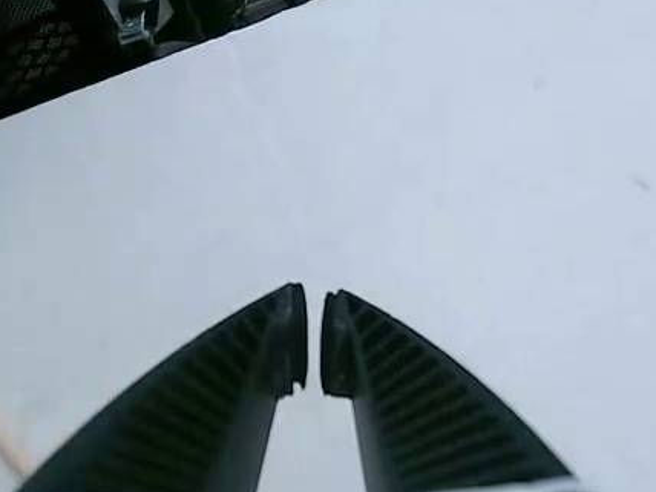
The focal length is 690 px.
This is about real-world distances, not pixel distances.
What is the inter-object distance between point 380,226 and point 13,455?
171 millimetres

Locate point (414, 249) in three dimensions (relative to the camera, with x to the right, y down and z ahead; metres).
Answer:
(0.037, 0.001, 0.295)

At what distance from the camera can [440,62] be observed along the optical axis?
365 mm

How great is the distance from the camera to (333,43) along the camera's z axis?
393 millimetres

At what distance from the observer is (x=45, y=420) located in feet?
0.917

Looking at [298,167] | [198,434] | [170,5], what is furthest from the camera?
[170,5]

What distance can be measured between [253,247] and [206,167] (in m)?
0.062

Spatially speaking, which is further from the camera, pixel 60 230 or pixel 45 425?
pixel 60 230

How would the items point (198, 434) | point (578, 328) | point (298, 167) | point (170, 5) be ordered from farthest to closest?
1. point (170, 5)
2. point (298, 167)
3. point (578, 328)
4. point (198, 434)

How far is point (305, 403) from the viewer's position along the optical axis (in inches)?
10.29

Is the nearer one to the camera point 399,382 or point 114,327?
point 399,382

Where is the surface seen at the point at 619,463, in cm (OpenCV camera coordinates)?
(9.5, 7.0, 22.7)

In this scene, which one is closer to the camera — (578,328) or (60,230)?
(578,328)

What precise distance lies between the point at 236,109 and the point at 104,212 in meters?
0.088

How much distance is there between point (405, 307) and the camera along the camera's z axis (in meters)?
0.278

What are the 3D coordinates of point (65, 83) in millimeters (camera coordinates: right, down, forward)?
(-261, -162, 688)

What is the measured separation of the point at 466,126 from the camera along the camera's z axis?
33.3cm

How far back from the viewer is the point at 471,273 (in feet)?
0.923

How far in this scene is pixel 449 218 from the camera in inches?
11.84

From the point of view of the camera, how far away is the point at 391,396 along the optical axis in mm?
107

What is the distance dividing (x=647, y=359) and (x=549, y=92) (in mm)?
146

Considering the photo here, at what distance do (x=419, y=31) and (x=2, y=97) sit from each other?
1.532ft

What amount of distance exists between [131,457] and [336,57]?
322mm
